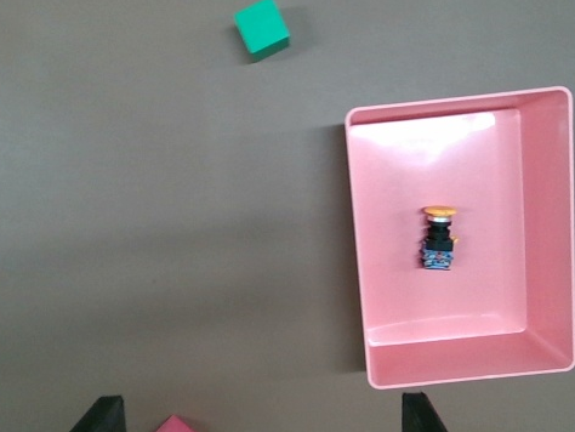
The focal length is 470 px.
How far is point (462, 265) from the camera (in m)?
0.623
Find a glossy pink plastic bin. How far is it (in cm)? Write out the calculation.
Pixel: (490, 155)
Edges: (357, 247), (572, 228)
Apparent span = √((572 - 357)² + (247 - 228)²) = 216 px
True span ≈ 25.1 cm
Distance from the camera = focal length × true span / apparent span = 470 × 25.1 / 216 = 54.6 cm
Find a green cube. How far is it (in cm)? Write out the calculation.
Pixel: (261, 24)
Edges: (251, 5), (274, 52)
Apparent span = √((274 - 251)² + (52 - 5)²) = 52 px
True span ≈ 5.7 cm
Distance from the camera = focal length × true span / apparent span = 470 × 5.7 / 52 = 51.5 cm
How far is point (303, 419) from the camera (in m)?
0.661
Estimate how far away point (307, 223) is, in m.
0.618
